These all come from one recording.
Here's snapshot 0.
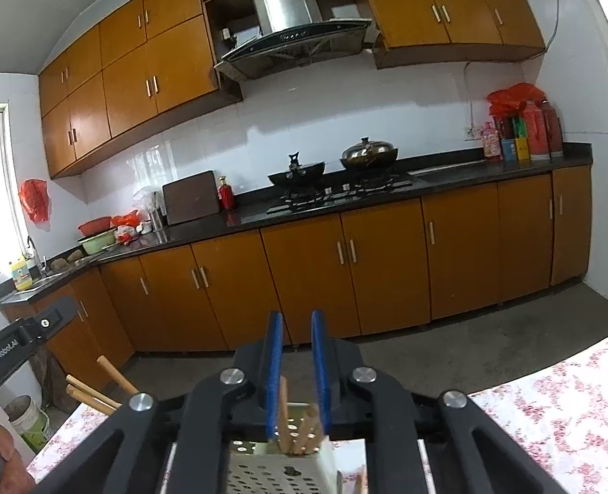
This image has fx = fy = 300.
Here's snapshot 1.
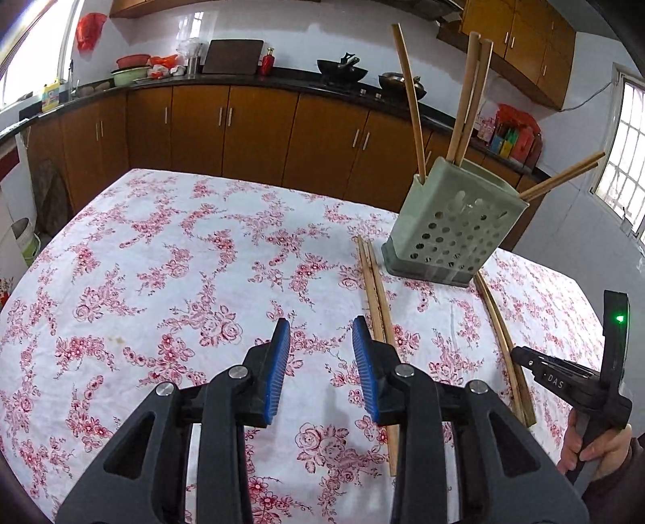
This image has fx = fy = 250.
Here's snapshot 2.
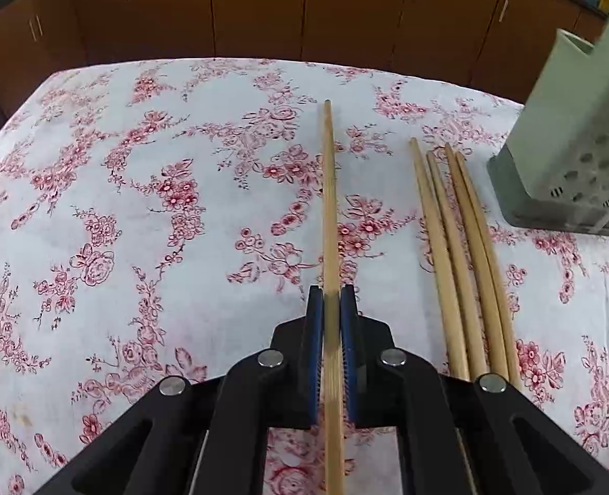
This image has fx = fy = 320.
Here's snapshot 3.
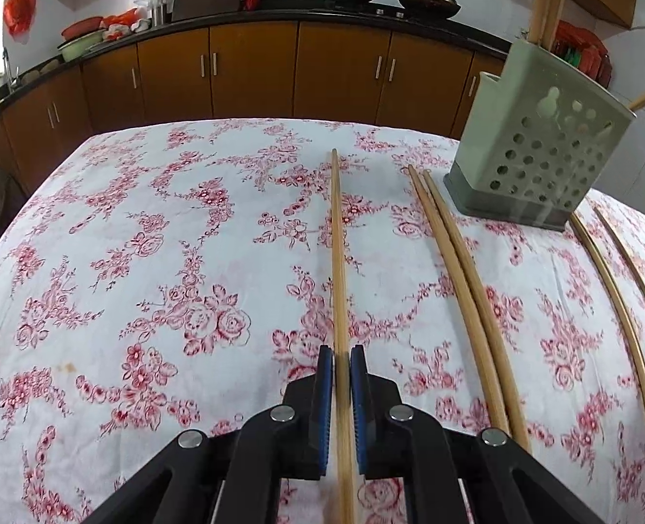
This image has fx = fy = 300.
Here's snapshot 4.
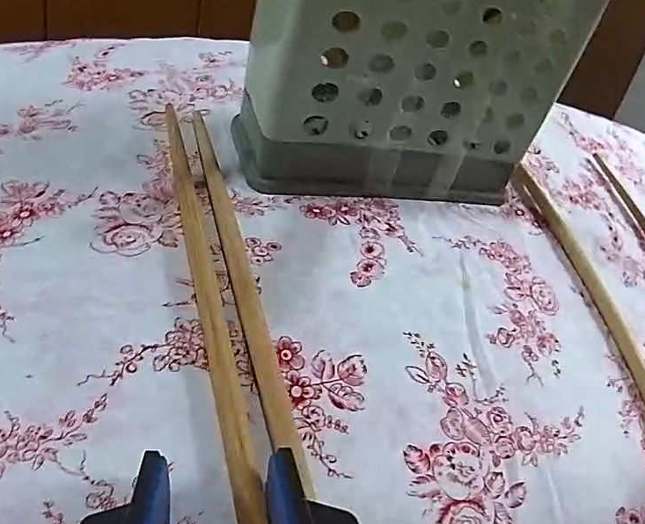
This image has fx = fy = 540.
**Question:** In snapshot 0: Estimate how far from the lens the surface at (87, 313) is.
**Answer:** 140 cm

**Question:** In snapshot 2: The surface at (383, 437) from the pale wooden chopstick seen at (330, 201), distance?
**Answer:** 11 cm

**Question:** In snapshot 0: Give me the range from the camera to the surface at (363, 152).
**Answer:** 142 cm

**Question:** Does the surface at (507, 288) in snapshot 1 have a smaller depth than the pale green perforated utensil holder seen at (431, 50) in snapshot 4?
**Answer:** no

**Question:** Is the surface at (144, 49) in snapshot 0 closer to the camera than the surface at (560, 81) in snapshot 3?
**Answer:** no

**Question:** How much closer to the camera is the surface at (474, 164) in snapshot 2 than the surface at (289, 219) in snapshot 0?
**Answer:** 117 cm

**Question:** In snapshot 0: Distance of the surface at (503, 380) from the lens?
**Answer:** 95 cm

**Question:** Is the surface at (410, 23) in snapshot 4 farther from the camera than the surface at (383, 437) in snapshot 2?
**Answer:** yes

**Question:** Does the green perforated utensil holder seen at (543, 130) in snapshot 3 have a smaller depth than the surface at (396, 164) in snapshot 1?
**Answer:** yes

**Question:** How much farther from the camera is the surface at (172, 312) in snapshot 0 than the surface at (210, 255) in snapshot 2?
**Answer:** 144 cm

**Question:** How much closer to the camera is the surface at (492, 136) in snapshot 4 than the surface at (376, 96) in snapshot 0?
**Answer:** 142 cm

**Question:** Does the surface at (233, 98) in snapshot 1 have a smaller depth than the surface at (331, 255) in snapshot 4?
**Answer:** no

